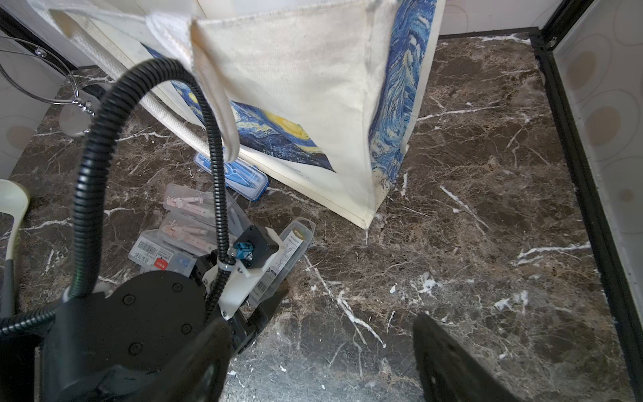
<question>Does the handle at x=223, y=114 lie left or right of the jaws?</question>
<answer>Left.</answer>
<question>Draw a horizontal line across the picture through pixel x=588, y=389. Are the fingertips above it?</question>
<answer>Yes.</answer>
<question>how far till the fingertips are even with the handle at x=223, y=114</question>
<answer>Roughly 96 millimeters.</answer>
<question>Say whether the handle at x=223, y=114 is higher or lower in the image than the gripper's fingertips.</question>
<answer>Higher.</answer>
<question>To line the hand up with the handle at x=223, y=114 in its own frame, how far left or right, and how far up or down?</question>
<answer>67 millimeters to the left, 68 millimeters up.</answer>
